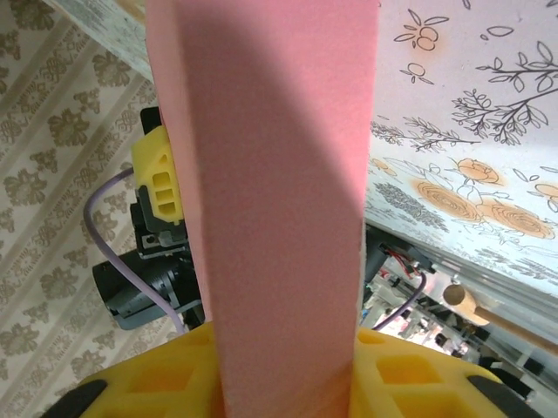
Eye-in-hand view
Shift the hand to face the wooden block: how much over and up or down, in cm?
Left 0.4 centimeters, up 6.8 centimeters.
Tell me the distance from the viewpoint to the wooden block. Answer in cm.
4.7 centimeters.
